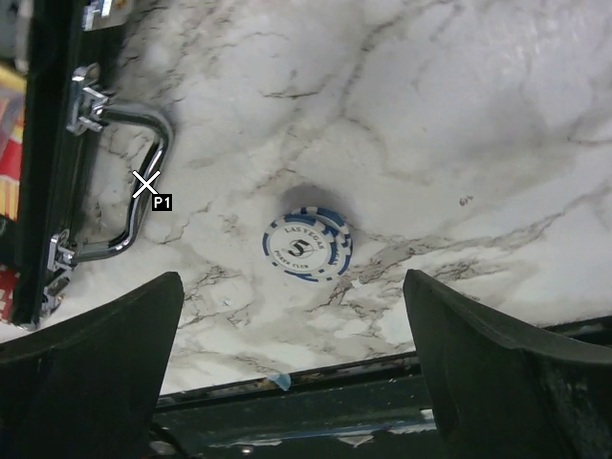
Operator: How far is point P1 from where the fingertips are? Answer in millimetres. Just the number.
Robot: 110
